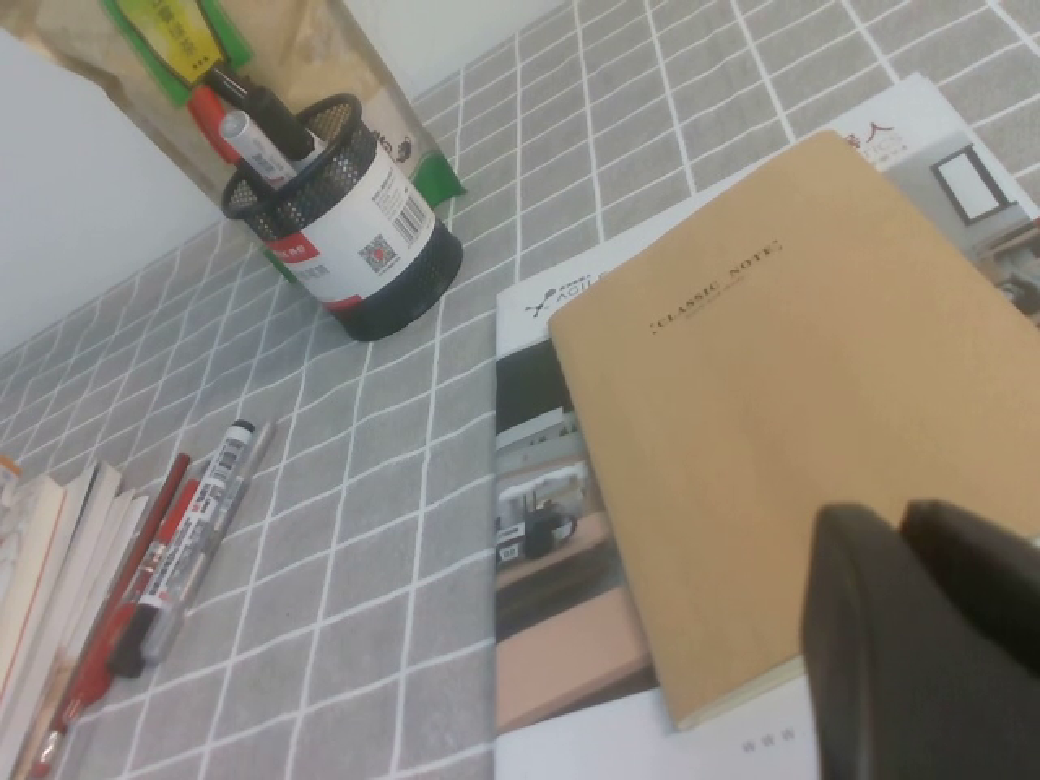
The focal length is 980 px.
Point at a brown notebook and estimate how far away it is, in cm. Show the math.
Location: (764, 374)
Edge pixels: (605, 503), (1002, 295)
Span in the image = sqrt((1002 - 605)**2 + (503 - 295)**2) = 448 px
Actual span ~ 14.1 cm
Depth = focal length * actual span / span in the image = 980 * 14.1 / 448 = 30.8 cm
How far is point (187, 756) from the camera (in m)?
0.394
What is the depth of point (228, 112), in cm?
47.2
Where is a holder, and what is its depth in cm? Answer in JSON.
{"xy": [351, 228], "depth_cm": 47.9}
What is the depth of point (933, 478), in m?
0.272
